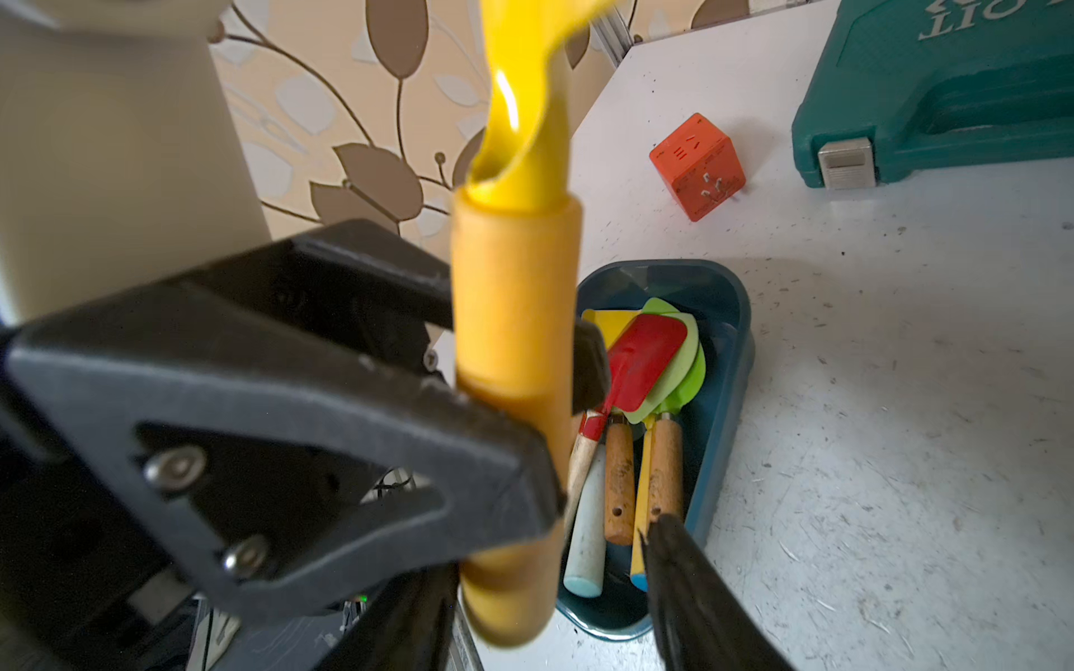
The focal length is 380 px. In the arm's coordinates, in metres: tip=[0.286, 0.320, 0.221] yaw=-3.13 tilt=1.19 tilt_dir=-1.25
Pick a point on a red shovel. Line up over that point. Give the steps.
Red shovel: pixel (646, 345)
Spot straight below the gripper: (760, 588)
Error right in the picture ≈ -0.028 m
Error up in the picture ≈ 0.152 m
Picture right, in the arm's axes = (cos(yaw), sin(yaw)) = (cos(-3.13), sin(-3.13)) = (-1.000, -0.012)
Picture up, in the arm's axes = (-sin(yaw), cos(yaw)) = (0.012, -1.000)
Move = error right × picture right + error up × picture up = -0.028 × (-1.000, -0.012) + 0.152 × (0.012, -1.000) = (0.030, -0.152) m
Goal = tip + move = (0.286, 0.320) + (0.030, -0.152) = (0.316, 0.168) m
Distance to move = √(0.030² + (-0.152)²) = 0.155 m
Lined up before moving (within 0.02 m)? 0.155 ≥ 0.02, so no
